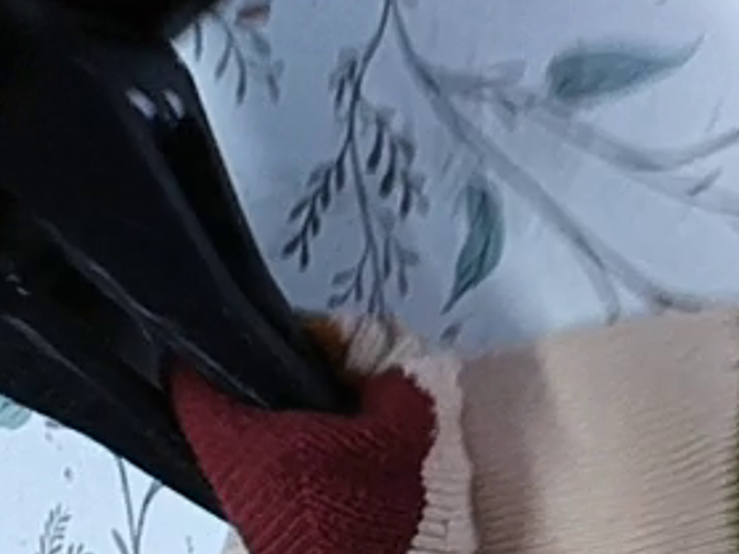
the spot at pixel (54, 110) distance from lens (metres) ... 0.111
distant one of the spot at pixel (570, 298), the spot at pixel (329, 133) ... spot at pixel (329, 133)
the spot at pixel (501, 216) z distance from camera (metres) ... 0.182
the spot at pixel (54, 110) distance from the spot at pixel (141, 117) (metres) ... 0.012
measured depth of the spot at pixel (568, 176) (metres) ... 0.178
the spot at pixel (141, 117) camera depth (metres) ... 0.116
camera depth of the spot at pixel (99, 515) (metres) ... 0.207
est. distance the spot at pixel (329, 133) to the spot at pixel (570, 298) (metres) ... 0.071
